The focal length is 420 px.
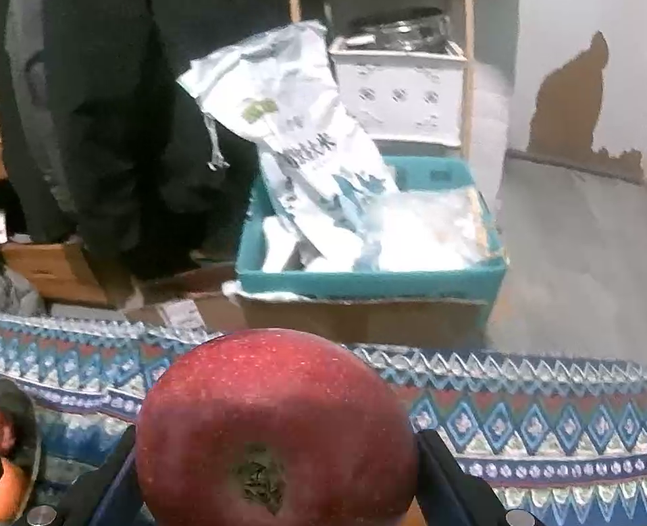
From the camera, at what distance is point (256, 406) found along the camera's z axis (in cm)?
7.7

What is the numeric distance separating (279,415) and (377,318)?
1.583 feet

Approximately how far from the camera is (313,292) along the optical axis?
0.53 m

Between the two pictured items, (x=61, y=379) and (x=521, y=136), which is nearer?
(x=61, y=379)

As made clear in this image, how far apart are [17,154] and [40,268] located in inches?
16.58

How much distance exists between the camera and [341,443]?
76 millimetres

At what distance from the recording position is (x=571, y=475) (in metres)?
0.28

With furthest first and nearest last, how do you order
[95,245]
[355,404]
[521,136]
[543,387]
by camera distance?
[521,136] > [95,245] > [543,387] > [355,404]

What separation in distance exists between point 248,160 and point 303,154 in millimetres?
115

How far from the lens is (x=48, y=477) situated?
28.0cm

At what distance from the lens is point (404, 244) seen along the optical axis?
0.55m

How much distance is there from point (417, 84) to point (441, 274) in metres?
0.34

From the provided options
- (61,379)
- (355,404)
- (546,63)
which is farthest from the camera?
(546,63)

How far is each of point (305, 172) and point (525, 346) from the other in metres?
0.63

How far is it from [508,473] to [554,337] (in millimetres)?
665

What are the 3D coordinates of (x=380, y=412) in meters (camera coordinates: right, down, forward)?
(0.013, 0.032, 0.085)

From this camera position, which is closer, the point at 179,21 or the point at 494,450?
the point at 494,450

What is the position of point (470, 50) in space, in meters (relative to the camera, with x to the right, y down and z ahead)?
(0.246, -0.357, 0.597)

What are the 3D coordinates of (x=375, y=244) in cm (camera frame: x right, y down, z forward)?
(6.8, -2.6, 55.3)

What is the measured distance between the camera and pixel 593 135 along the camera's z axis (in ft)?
4.42

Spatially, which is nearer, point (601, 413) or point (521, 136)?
point (601, 413)

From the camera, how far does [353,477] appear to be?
0.244 ft

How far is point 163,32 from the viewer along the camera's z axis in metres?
0.49
